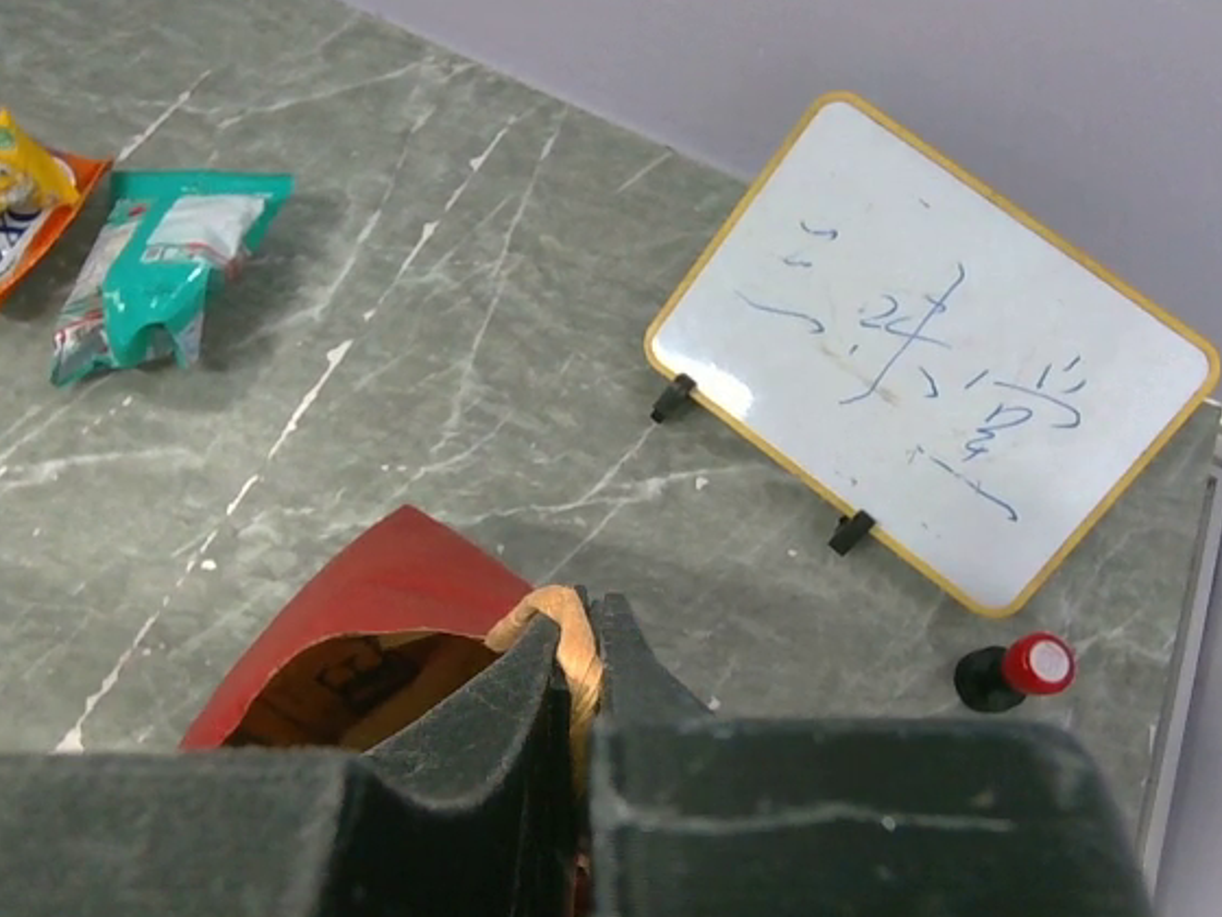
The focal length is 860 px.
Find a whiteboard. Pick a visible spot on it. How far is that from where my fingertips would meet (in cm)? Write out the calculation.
Where the fingertips would meet: pixel (607, 599), depth ≈ 14.9 cm
Whiteboard: pixel (969, 387), depth ≈ 53.7 cm
Ahead = object depth - fingertip depth = 53.7 - 14.9 = 38.8 cm
Right of the fingertips ≈ 21.9 cm
Down from the fingertips ≈ -8.9 cm
Distance = √(ahead² + right² + down²) = √(38.8² + 21.9² + (-8.9)²) = 45.4 cm
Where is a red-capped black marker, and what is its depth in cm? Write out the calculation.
Position in the image: (993, 677)
Edge pixels: (1008, 648), (1024, 700)
Apparent size = √((1024 - 1008)² + (700 - 648)²) = 54 px
Actual size ≈ 3.3 cm
Distance = focal length × actual size / apparent size = 860 × 3.3 / 54 = 52.6 cm
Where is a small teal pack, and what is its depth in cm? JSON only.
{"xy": [180, 234], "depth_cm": 53.4}
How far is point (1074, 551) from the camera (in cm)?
59.8
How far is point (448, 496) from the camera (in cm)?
55.7
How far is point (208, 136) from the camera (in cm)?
63.7
